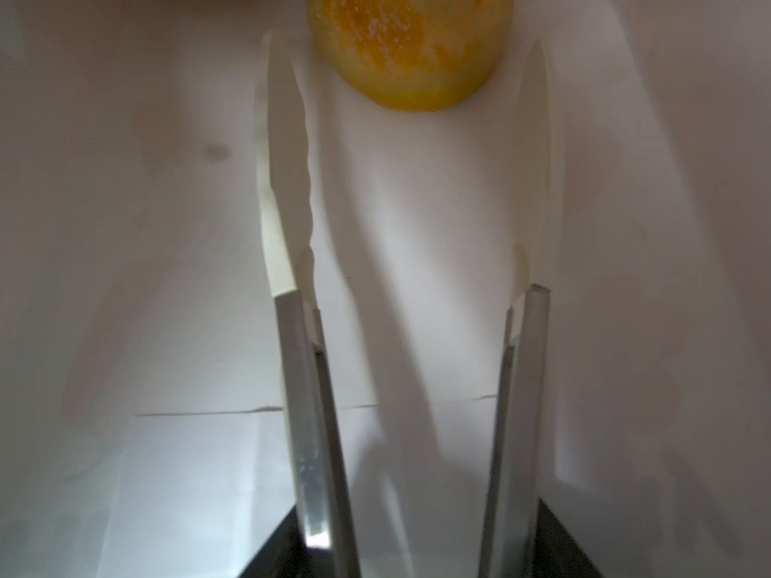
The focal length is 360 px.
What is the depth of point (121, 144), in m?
0.152
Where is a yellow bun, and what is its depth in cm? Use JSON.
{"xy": [415, 51], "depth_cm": 13.1}
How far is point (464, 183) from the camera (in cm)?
15.5
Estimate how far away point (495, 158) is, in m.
0.157
